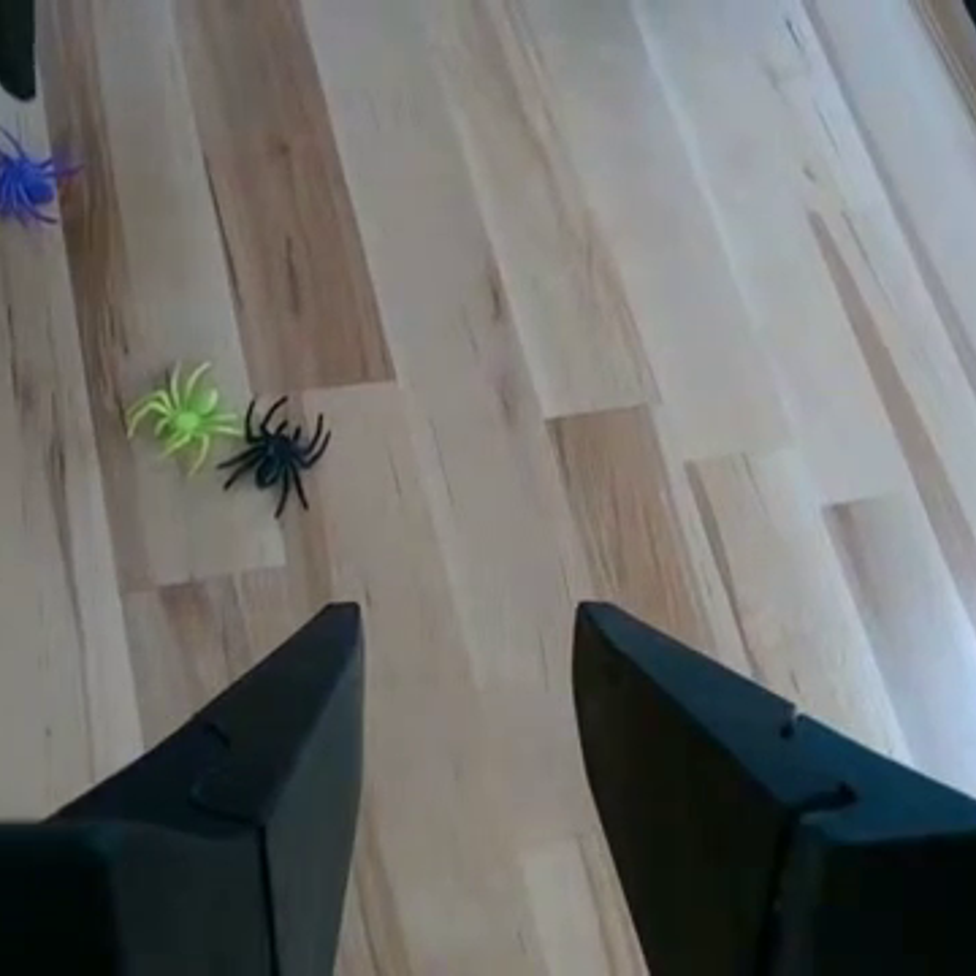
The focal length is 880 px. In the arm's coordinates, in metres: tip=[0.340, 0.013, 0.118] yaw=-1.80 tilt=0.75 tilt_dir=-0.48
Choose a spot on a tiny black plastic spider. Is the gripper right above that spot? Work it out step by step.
Tiny black plastic spider: pixel (283, 456)
Spot straight below the gripper: (327, 730)
Gap right in the image ≈ -0.015 m
Gap up in the image ≈ 0.073 m
Image right, in the arm's axes = (cos(yaw), sin(yaw)) = (cos(-1.80), sin(-1.80)) = (-0.227, -0.974)
Image up, in the arm's axes = (-sin(yaw), cos(yaw)) = (0.974, -0.227)
Move = gap right · image right + gap up · image up = -0.015 · (-0.227, -0.974) + 0.073 · (0.974, -0.227) = (0.075, -0.002) m
New position = tip + move = (0.340, 0.013) + (0.075, -0.002) = (0.415, 0.011) m
Distance to move = √(0.075² + (-0.002)²) = 0.075 m
Lined up (within 0.02 m)? 0.075 ≥ 0.02, so no
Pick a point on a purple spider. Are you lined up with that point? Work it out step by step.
Purple spider: pixel (23, 177)
Spot straight below the gripper: (327, 730)
Gap right in the image ≈ -0.096 m
Gap up in the image ≈ 0.152 m
Image right, in the arm's axes = (cos(yaw), sin(yaw)) = (cos(-1.80), sin(-1.80)) = (-0.227, -0.974)
Image up, in the arm's axes = (-sin(yaw), cos(yaw)) = (0.974, -0.227)
Move = gap right · image right + gap up · image up = -0.096 · (-0.227, -0.974) + 0.152 · (0.974, -0.227) = (0.170, 0.059) m
New position = tip + move = (0.340, 0.013) + (0.170, 0.059) = (0.510, 0.072) m
Distance to move = √(0.170² + 0.059²) = 0.180 m
Lined up (within 0.02 m)? 0.180 ≥ 0.02, so no
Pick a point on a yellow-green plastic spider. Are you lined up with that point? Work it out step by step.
Yellow-green plastic spider: pixel (185, 408)
Spot straight below the gripper: (327, 730)
Gap right in the image ≈ -0.044 m
Gap up in the image ≈ 0.085 m
Image right, in the arm's axes = (cos(yaw), sin(yaw)) = (cos(-1.80), sin(-1.80)) = (-0.227, -0.974)
Image up, in the arm's axes = (-sin(yaw), cos(yaw)) = (0.974, -0.227)
Move = gap right · image right + gap up · image up = -0.044 · (-0.227, -0.974) + 0.085 · (0.974, -0.227) = (0.093, 0.024) m
New position = tip + move = (0.340, 0.013) + (0.093, 0.024) = (0.433, 0.037) m
Distance to move = √(0.093² + 0.024²) = 0.096 m
Lined up (within 0.02 m)? 0.096 ≥ 0.02, so no
